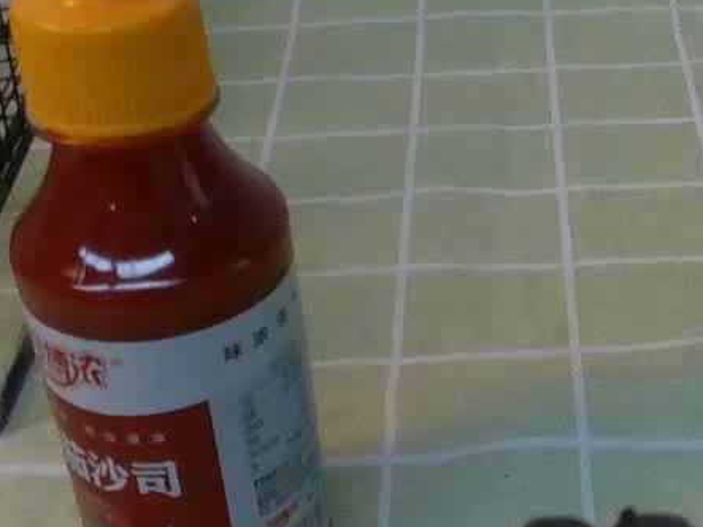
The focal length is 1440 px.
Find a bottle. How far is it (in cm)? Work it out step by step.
Location: (169, 288)
Opposite edges: (11, 268), (284, 196)
Span in the image = √((284 - 11)² + (268 - 196)²) = 282 px
Real span ≈ 5.1 cm
Depth = focal length · real span / span in the image = 1440 · 5.1 / 282 = 26.0 cm
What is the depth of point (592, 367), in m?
0.378
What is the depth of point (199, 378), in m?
0.267
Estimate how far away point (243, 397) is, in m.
0.275
